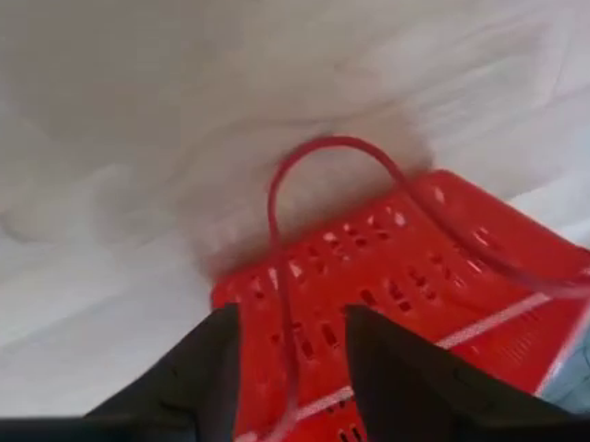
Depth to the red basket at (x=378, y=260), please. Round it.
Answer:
roughly 14 cm
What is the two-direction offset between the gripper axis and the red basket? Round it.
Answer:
right: 3 cm / up: 0 cm
